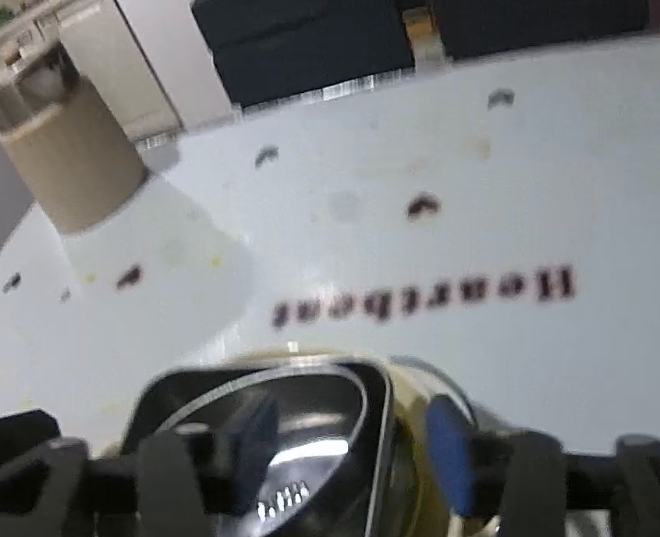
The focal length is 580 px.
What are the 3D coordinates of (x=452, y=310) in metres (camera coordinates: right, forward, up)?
(0.091, 0.427, -0.031)

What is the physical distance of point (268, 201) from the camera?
0.623m

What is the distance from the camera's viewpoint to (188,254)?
1.994 feet

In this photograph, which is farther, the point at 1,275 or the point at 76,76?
the point at 1,275

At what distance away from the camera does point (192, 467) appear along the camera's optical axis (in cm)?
8.2

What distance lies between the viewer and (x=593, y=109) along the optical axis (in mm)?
536

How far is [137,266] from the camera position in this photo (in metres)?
0.632

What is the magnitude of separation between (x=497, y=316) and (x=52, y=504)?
0.372 metres

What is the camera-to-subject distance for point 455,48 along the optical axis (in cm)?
96.9

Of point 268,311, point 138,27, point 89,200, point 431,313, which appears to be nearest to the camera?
point 431,313

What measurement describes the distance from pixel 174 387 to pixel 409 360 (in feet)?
0.590

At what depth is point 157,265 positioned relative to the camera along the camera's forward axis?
24.27 inches

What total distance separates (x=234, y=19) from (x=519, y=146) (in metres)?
0.698

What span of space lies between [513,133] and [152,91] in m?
2.294

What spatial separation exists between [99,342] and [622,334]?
0.482 m

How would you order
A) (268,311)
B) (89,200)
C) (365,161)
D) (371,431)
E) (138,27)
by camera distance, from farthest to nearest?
(138,27) → (89,200) → (365,161) → (268,311) → (371,431)

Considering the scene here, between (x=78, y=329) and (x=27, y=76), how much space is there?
29.9 centimetres

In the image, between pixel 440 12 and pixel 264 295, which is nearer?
pixel 264 295

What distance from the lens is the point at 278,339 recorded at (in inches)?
18.57

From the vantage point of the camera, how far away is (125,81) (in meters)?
2.479

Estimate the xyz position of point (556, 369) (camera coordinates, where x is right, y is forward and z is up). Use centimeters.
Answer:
(14.8, 35.7, -6.6)

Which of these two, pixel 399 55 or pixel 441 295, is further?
pixel 399 55

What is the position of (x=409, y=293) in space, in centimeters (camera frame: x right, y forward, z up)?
(6.3, 45.6, -1.9)
